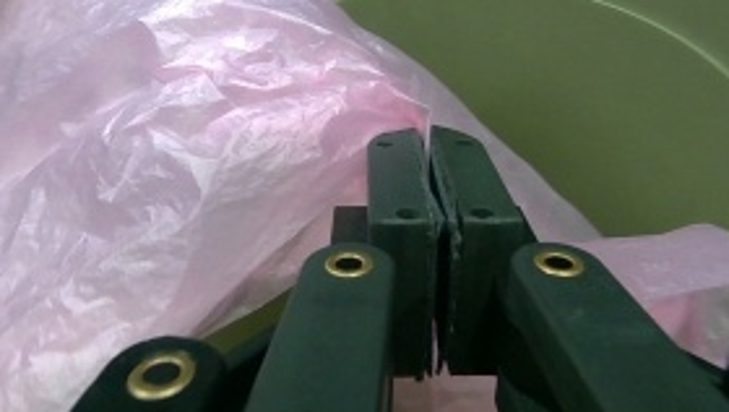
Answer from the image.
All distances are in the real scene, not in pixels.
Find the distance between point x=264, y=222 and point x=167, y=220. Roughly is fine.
2 cm
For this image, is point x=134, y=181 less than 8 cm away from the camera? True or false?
false
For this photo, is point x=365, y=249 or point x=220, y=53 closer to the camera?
point x=365, y=249
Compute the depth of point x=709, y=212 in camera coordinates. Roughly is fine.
17 cm
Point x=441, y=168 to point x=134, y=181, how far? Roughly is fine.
7 cm
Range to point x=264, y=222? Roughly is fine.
13 cm
